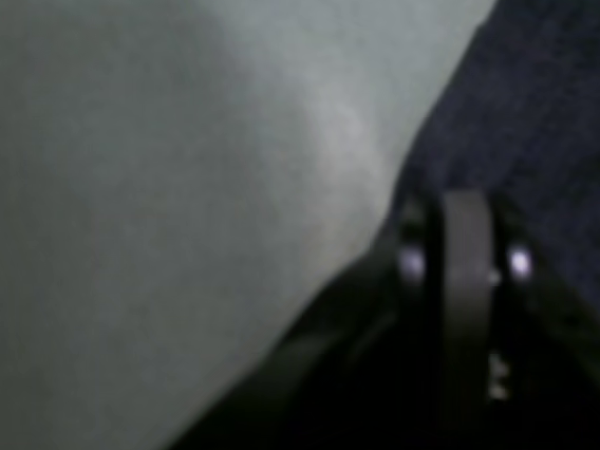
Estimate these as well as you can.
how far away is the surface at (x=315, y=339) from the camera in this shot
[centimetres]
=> 8.2 cm
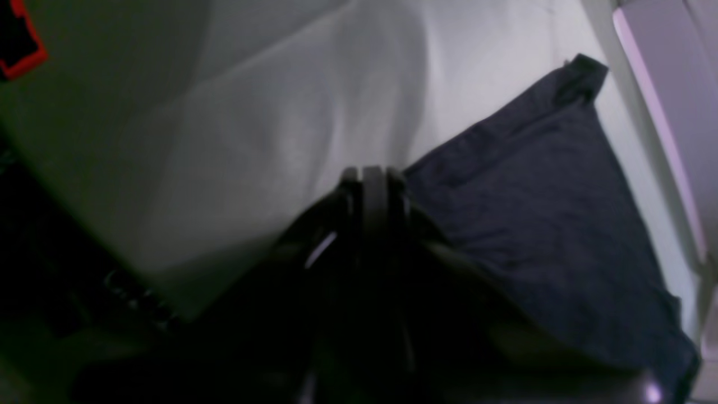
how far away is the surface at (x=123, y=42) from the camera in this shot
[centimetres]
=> 19.3 cm
